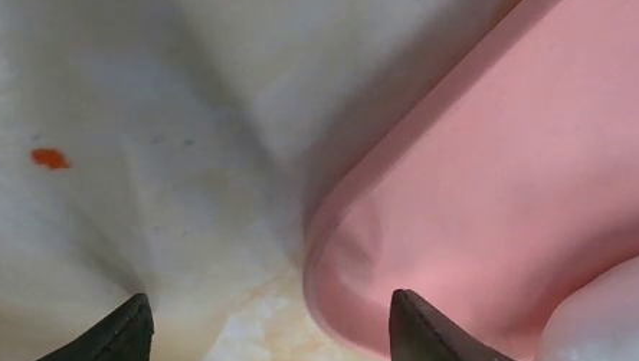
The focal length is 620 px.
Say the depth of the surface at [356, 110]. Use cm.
Roughly 12.9 cm from the viewpoint.

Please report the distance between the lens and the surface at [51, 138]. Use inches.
About 4.6 in.

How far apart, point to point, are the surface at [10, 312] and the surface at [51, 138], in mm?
Approximately 51 mm.

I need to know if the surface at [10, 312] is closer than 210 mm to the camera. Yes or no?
yes

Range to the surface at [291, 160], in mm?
Its depth is about 133 mm.

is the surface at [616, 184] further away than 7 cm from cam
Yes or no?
yes

